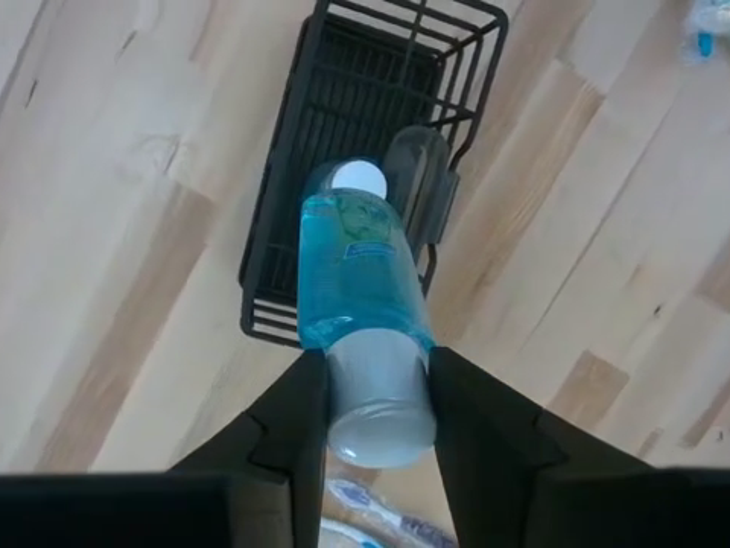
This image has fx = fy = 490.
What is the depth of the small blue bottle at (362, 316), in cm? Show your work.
Actual span ≈ 3.2 cm
Edge pixels: (298, 331), (424, 302)
Apparent span = √((424 − 298)² + (331 − 302)²) = 129 px
Depth = focal length × actual span / apparent span = 490 × 3.2 / 129 = 12.2 cm
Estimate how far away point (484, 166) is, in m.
0.308
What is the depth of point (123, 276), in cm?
29.0
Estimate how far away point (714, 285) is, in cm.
35.0
